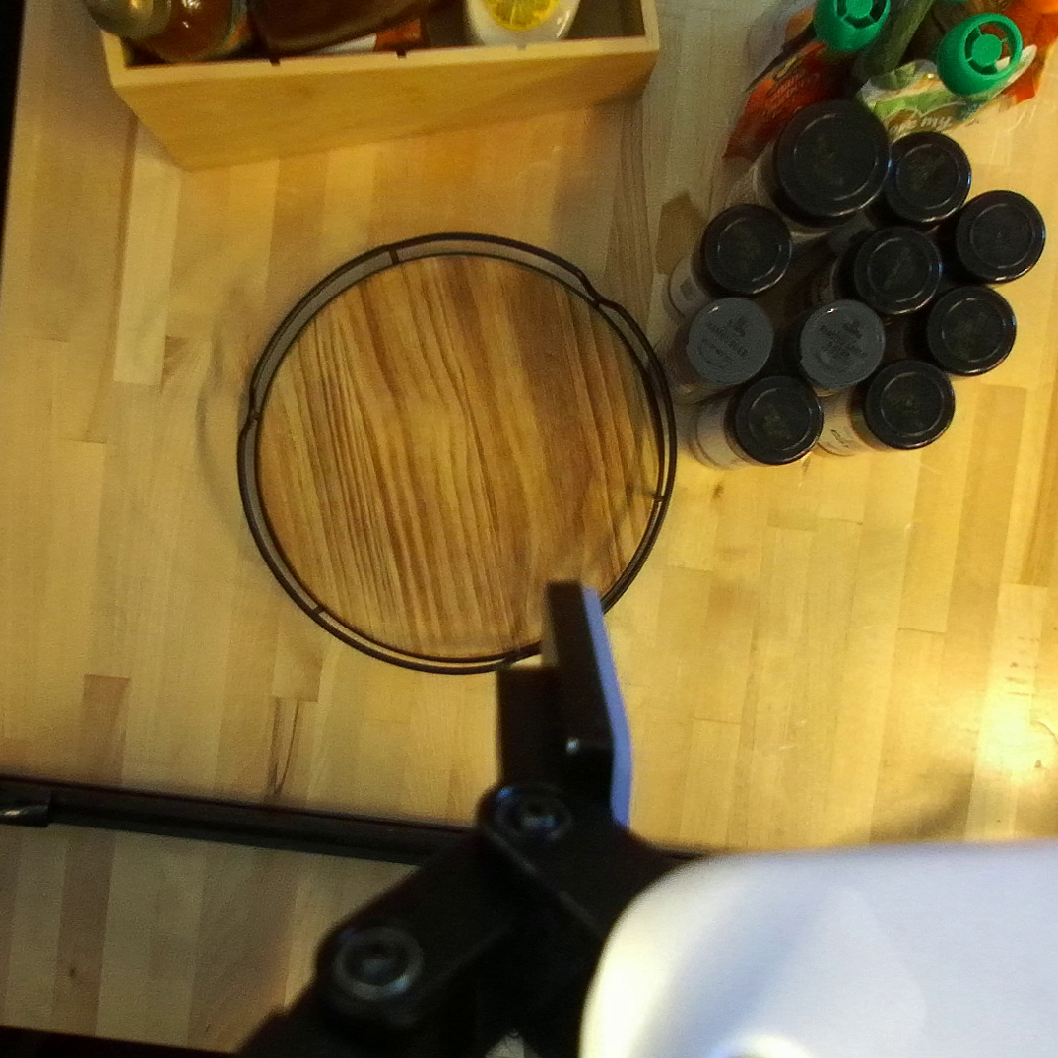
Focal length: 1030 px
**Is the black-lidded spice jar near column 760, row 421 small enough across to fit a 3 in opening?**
Yes.

